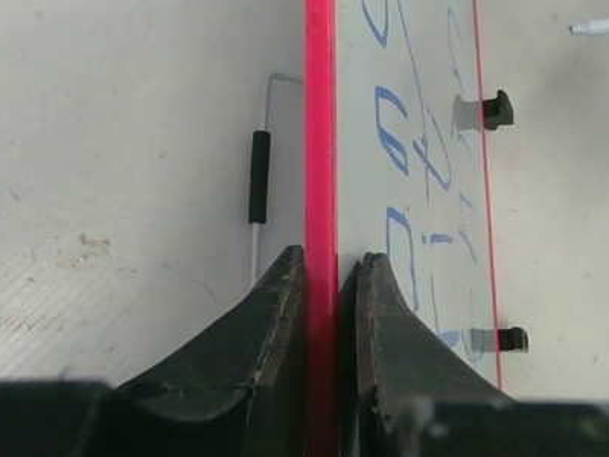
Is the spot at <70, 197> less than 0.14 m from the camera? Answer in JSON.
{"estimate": false}
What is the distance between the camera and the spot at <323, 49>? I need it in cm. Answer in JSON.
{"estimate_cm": 13.6}
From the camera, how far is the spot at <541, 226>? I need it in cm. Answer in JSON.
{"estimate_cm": 44.8}
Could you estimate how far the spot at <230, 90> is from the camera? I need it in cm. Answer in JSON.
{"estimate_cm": 38.2}
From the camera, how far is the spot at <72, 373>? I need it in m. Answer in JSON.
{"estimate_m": 0.326}
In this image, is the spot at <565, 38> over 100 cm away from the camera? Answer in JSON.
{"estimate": false}
